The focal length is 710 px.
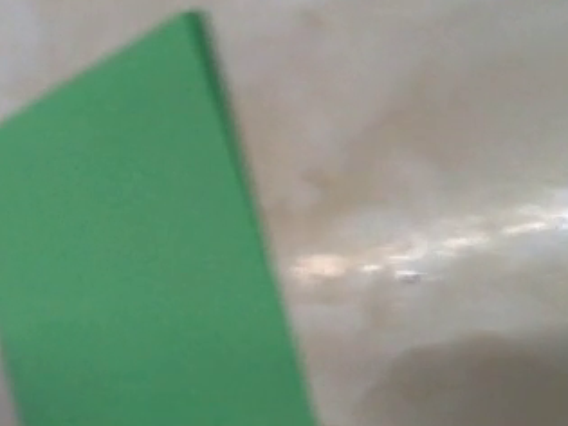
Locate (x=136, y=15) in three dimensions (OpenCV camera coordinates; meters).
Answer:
(-0.029, -0.039, 0.140)

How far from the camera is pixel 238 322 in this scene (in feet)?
0.436

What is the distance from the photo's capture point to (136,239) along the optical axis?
0.487 feet

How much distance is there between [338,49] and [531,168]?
3.5 cm

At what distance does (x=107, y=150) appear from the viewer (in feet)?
0.494

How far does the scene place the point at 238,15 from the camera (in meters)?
0.125

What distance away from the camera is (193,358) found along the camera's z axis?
142 mm

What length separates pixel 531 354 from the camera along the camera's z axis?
3.96 inches

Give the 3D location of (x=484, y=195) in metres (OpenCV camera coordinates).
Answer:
(0.028, -0.002, 0.102)

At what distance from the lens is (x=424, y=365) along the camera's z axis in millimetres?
111

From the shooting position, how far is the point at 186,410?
0.145m

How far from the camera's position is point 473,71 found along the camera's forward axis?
0.332 ft

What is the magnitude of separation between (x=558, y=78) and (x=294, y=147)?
42 mm

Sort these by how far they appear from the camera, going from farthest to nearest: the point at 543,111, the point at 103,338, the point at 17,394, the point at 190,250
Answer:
the point at 17,394, the point at 103,338, the point at 190,250, the point at 543,111

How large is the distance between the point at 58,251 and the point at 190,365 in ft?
0.156

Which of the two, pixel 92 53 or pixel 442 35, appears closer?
pixel 442 35

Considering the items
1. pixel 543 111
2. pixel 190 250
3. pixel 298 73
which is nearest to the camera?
pixel 543 111

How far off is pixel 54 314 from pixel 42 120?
0.048 m

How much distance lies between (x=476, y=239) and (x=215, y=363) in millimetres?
59

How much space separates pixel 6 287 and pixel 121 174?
0.059 meters

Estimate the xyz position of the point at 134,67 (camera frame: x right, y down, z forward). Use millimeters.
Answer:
(-30, -29, 142)

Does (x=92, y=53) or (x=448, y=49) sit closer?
(x=448, y=49)
